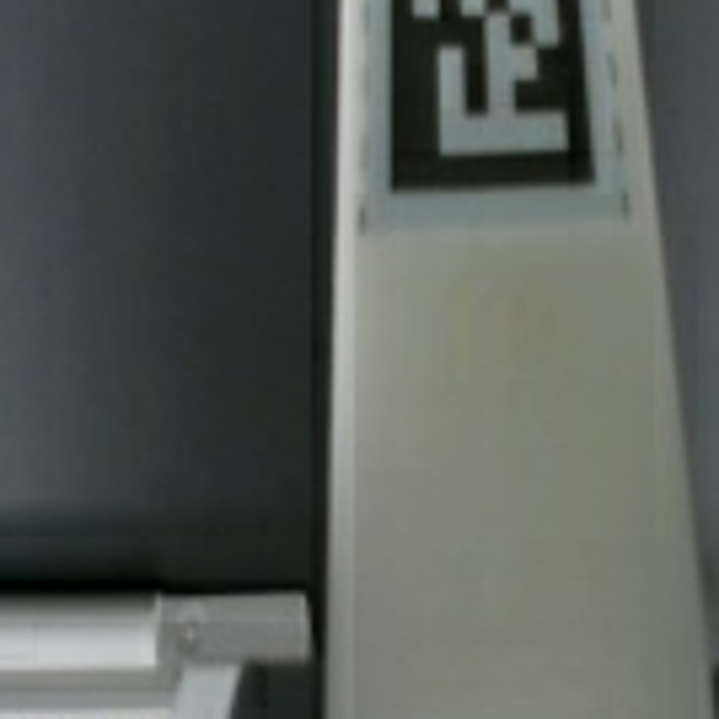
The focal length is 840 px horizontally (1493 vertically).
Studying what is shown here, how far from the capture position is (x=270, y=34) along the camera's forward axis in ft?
0.804

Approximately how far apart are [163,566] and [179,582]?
1.3cm

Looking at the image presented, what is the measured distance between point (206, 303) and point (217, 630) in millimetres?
149

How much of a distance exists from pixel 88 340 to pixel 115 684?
13.7cm

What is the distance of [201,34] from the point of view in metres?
0.247

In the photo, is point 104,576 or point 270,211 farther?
point 104,576

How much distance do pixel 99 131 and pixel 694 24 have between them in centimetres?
18.0

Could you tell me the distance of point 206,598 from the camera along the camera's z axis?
0.434 m

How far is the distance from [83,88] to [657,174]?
0.179m

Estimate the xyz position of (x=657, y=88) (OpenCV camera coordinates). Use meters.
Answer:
(0.090, -0.046, 0.247)

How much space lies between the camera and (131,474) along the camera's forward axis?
376 millimetres

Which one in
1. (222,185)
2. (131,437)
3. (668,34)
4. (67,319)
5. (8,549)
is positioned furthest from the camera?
(8,549)

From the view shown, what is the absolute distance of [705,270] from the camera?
0.956 ft

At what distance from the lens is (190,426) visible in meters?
0.354

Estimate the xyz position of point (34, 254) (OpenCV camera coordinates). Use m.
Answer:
(-0.109, -0.020, 0.301)

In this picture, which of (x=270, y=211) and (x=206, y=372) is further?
(x=206, y=372)

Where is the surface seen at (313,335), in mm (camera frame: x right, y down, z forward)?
(-17, -5, 321)

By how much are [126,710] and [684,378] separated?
27.4 centimetres

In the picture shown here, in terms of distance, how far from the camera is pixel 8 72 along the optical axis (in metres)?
0.257

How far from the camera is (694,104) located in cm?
25.1

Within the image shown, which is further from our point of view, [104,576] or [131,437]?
[104,576]

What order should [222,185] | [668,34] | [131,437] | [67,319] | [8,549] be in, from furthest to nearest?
[8,549] > [131,437] > [67,319] > [222,185] > [668,34]

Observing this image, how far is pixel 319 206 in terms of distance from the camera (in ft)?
0.928
